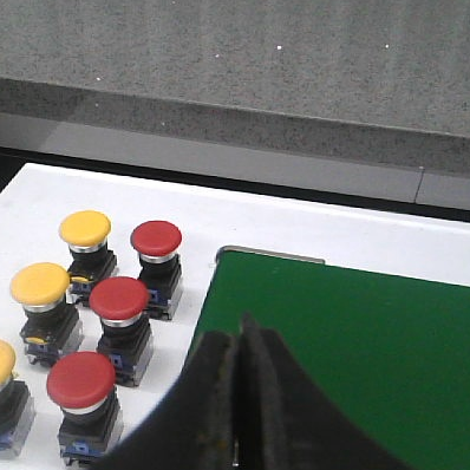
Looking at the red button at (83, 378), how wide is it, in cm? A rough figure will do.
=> about 4 centimeters
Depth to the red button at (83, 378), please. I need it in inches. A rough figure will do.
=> about 13 inches
